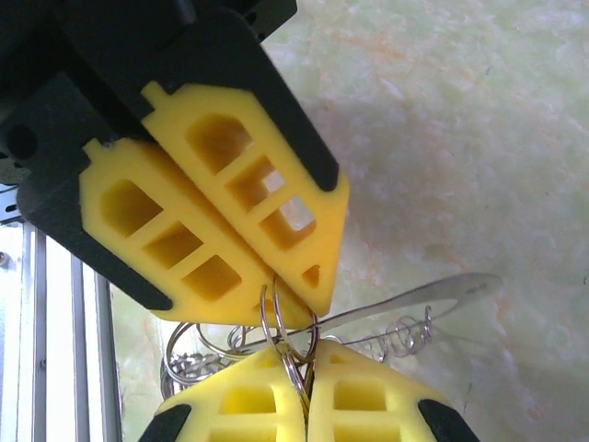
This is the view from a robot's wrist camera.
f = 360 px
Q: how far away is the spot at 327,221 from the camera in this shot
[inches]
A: 3.1 inches
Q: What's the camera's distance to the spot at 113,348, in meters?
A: 0.257 meters
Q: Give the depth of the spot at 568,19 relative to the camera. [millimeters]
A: 334 millimeters
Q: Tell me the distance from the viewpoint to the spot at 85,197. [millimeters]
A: 69 millimeters
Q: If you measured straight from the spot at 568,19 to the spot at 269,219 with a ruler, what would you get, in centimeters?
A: 40.8 centimeters
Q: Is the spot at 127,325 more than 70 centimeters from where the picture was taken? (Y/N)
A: N
